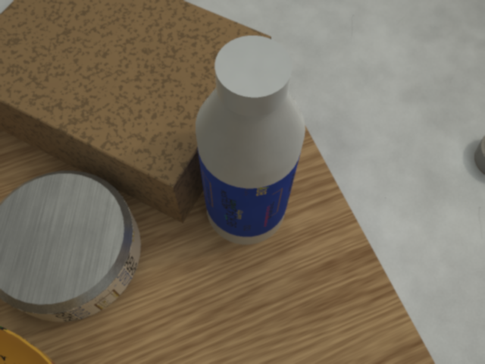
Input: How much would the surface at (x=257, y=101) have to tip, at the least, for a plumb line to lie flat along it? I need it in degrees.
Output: 1°
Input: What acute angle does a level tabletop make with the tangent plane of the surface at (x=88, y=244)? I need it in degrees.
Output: 0°
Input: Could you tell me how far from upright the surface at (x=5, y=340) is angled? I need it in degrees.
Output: 27°
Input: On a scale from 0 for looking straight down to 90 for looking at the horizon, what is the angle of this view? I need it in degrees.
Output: 25°
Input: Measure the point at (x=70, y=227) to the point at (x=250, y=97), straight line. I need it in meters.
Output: 0.147m
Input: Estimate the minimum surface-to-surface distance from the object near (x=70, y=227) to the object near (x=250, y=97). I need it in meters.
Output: 0.044m
